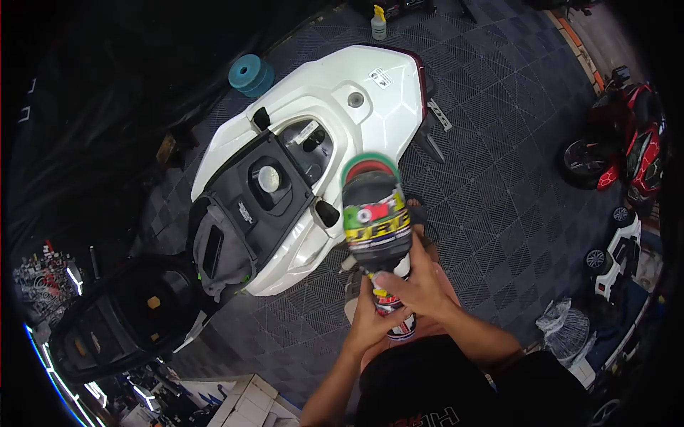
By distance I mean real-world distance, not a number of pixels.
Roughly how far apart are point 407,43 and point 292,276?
1.336 meters

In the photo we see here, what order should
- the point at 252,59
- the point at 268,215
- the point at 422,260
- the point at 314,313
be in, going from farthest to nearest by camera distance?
1. the point at 314,313
2. the point at 252,59
3. the point at 268,215
4. the point at 422,260

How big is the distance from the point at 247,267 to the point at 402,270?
52.8 centimetres

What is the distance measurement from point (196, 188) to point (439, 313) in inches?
24.39

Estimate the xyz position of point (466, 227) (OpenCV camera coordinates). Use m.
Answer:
(0.701, 0.100, 1.110)

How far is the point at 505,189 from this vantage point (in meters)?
1.023

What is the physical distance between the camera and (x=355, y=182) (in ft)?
0.787

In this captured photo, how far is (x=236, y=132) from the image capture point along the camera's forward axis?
39.6 centimetres

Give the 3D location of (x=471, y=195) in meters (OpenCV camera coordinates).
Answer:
(0.718, -0.083, 1.081)

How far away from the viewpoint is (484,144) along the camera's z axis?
101.2 cm

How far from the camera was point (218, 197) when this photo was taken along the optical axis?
0.487 meters

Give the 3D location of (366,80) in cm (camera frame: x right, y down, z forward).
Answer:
(3.2, -18.5, 27.1)

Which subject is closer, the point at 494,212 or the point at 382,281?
the point at 382,281

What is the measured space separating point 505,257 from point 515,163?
58.6 centimetres

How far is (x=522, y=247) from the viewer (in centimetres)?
103.7

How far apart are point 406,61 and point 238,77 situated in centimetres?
113.0

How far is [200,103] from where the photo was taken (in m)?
1.069

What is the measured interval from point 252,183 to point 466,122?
1.139m

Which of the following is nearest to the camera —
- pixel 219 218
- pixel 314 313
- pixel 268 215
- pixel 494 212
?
pixel 268 215

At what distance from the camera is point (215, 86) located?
1.045 metres

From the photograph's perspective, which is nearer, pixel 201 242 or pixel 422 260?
pixel 422 260

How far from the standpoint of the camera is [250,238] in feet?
1.550
